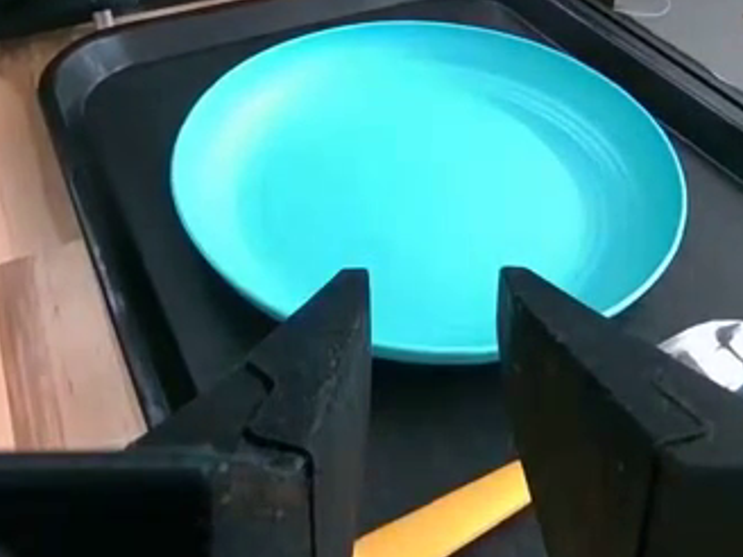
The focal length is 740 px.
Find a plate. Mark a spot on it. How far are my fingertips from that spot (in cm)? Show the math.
Where the fingertips would meet: pixel (444, 298), depth ≈ 10.9 cm
Plate: pixel (413, 150), depth ≈ 42.1 cm
Ahead = object depth − fingertip depth = 42.1 − 10.9 = 31.2 cm
Right of the fingertips ≈ 1.3 cm
Down from the fingertips ≈ -3.1 cm
Distance = √(ahead² + right² + down²) = √(31.2² + 1.3² + (-3.1)²) = 31.4 cm
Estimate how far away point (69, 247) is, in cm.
36.2
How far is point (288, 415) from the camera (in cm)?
6.3
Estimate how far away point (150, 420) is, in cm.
28.1
